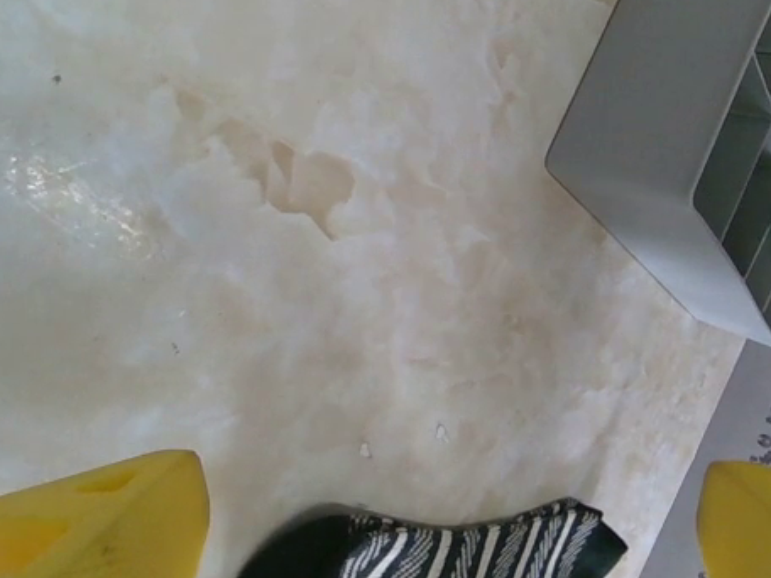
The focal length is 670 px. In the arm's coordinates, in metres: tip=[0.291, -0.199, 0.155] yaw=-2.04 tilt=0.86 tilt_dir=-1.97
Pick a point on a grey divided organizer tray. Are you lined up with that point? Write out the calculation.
Grey divided organizer tray: at (663, 125)
Going straight down, the gripper lands at: (61, 239)
Error right in the image ≈ 0.241 m
Error up in the image ≈ 0.001 m
Image right, in the arm's axes = (cos(yaw), sin(yaw)) = (cos(-2.04), sin(-2.04)) = (-0.452, -0.892)
Image up, in the arm's axes = (-sin(yaw), cos(yaw)) = (0.892, -0.452)
Move = error right × image right + error up × image up = 0.241 × (-0.452, -0.892) + 0.001 × (0.892, -0.452) = (-0.108, -0.215) m
New position = tip + move = (0.291, -0.199) + (-0.108, -0.215) = (0.183, -0.414) m
Distance to move = √((-0.108)² + (-0.215)²) = 0.241 m
Lined up (within 0.02 m)? 0.241 ≥ 0.02, so no
